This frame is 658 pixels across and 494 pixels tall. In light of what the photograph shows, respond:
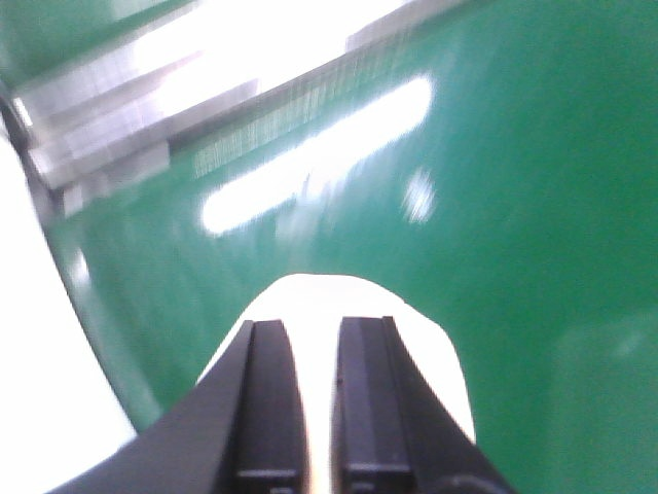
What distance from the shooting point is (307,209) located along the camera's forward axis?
0.297 meters

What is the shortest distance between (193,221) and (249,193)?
1.43 inches

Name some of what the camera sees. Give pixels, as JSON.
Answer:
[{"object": "pale ball", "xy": [339, 298]}]

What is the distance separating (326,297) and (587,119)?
0.667 feet

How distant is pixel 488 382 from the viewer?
0.269m

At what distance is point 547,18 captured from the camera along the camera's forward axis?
0.975ft

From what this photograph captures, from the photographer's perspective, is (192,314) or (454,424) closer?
(454,424)

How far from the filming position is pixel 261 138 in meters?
0.310

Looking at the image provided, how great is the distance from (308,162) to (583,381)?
189 millimetres

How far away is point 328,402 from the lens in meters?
0.096

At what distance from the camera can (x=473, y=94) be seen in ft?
0.984

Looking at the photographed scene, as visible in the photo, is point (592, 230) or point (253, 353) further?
point (592, 230)

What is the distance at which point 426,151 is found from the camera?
297 mm

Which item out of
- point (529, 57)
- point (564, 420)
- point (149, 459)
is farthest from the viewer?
point (529, 57)

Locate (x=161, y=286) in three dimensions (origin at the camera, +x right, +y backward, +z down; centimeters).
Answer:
(-8.8, -29.2, 3.5)

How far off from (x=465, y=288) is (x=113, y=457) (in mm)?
224

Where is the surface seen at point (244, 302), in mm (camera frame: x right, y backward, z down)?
(-40, -284, 43)

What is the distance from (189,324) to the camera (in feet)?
0.935
